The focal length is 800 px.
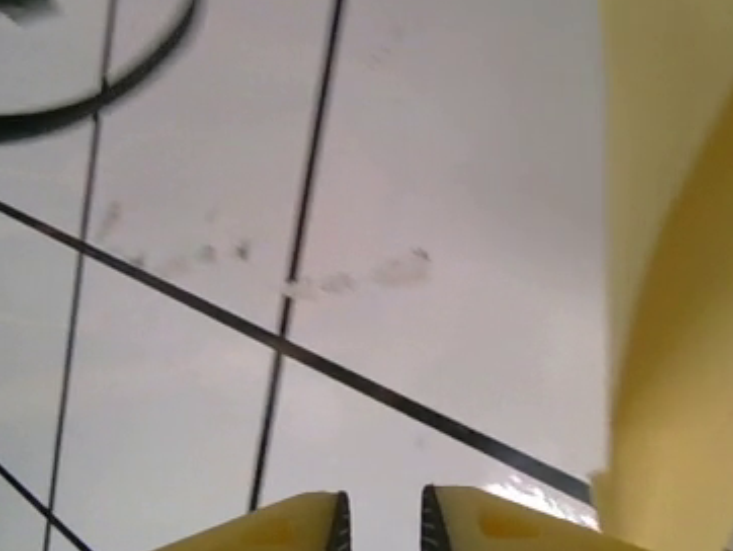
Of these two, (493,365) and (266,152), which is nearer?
(493,365)

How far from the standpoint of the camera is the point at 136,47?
0.245 meters

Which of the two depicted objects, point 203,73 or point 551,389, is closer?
point 551,389

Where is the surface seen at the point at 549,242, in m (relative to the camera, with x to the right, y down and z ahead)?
(0.036, -0.007, 0.158)

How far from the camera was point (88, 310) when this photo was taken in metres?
0.270

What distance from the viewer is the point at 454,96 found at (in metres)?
0.170

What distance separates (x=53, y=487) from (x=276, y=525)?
0.237 metres

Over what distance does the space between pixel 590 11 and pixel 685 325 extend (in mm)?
61

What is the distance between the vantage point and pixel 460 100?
169 millimetres

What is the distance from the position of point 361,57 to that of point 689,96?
7.8 cm

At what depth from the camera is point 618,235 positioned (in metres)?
0.148

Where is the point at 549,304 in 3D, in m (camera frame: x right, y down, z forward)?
(0.036, 0.006, 0.158)

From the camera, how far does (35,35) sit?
11.26 inches

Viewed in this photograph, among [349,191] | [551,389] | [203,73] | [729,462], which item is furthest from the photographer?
[203,73]

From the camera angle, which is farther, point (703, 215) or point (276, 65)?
point (276, 65)

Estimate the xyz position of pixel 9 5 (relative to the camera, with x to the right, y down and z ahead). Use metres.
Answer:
(-0.047, -0.036, 0.104)

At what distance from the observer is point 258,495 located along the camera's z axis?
0.714 ft

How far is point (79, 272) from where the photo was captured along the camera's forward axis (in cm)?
27.3

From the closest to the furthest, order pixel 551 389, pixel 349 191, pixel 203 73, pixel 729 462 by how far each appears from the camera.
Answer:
pixel 729 462
pixel 551 389
pixel 349 191
pixel 203 73

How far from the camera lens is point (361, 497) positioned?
0.193 metres

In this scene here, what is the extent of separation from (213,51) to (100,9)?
63 mm

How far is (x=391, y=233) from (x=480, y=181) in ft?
0.087
